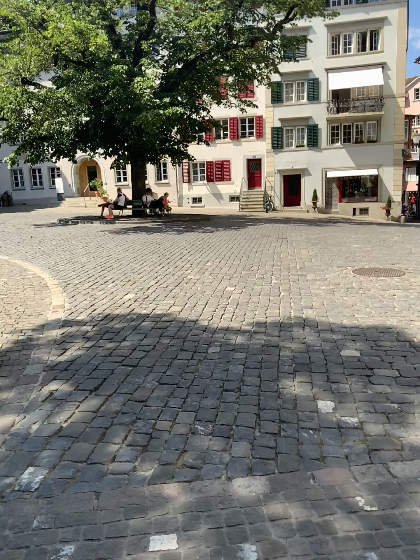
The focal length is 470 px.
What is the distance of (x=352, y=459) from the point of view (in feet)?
8.32

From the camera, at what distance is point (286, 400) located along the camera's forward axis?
3.24m

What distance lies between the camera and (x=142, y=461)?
256cm

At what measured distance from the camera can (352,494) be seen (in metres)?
2.23

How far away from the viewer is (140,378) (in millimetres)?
3627

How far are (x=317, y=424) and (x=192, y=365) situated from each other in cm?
127

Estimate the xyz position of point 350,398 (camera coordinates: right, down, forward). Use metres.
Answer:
(0.97, 0.83, 3.25)

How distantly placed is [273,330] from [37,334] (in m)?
2.41

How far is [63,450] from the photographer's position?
2693 mm

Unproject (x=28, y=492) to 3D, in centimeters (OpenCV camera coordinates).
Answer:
(-91, 107, 233)

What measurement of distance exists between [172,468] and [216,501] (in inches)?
14.3

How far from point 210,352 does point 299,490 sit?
1.97 m

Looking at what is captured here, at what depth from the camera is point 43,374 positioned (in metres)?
3.81

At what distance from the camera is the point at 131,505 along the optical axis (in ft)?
7.19

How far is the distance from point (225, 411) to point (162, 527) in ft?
3.72

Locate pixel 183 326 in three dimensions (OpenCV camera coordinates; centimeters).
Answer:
(-28, 50, 489)

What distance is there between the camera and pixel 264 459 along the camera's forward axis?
2.56 m
